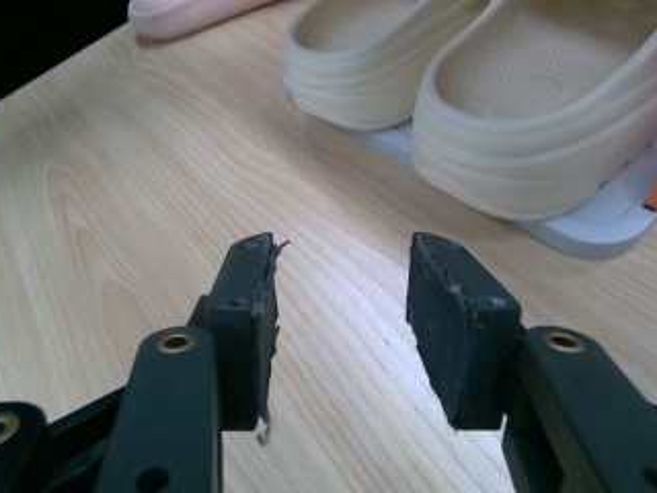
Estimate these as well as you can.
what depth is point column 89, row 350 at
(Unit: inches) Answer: 9.2
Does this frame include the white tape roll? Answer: No.
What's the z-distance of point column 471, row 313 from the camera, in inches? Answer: 2.9
